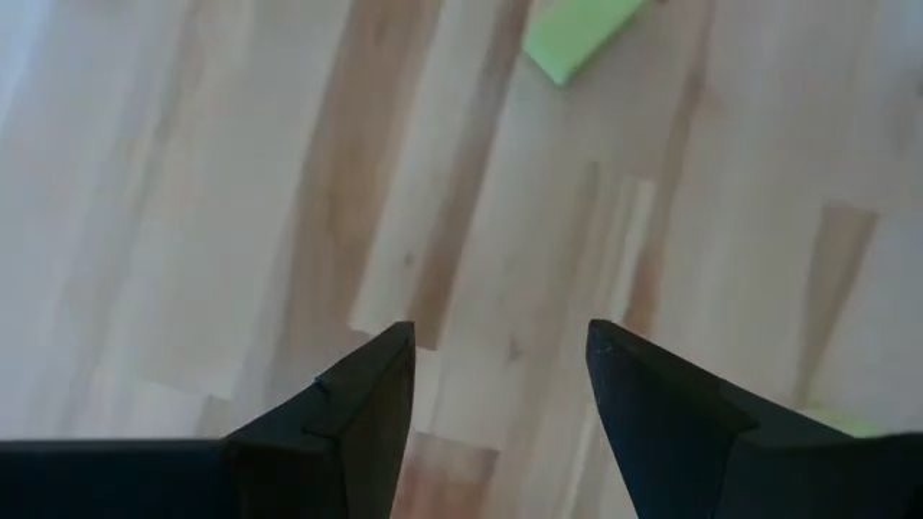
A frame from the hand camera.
<question>Along the tool's pointing axis, how far past the tip is the yellow-green block at pixel (x=574, y=26)?</question>
<answer>~0.168m.</answer>
<question>What side-to-side motion aligns the claw with the yellow-green block at pixel (x=574, y=26)?</question>
<answer>Right: 0.045m.</answer>
<question>Up or down, and how much, to bring the fingers in line with the yellow-green block at pixel (x=574, y=26) in the wrist camera picture?</question>
<answer>Up: 0.088m.</answer>
